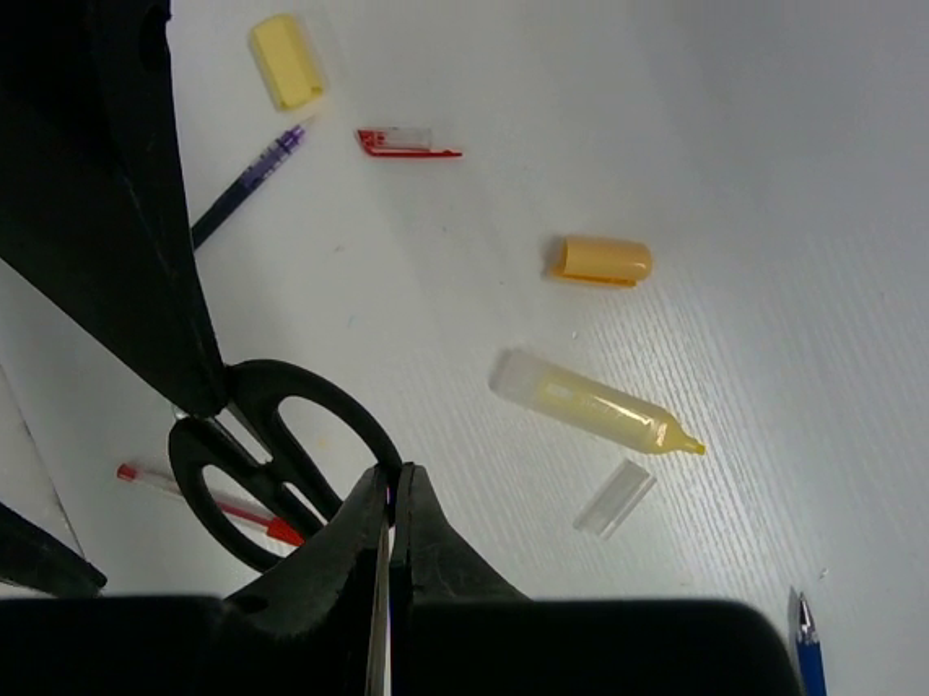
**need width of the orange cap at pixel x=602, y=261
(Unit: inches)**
approx. 0.8 in

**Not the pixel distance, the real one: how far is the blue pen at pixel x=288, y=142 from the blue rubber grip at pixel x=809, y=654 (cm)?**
approx. 35.7 cm

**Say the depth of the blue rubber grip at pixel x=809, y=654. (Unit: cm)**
approx. 31.3 cm

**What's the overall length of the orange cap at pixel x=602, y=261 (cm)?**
approx. 4.2 cm

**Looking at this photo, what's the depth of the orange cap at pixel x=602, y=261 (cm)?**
approx. 29.2 cm

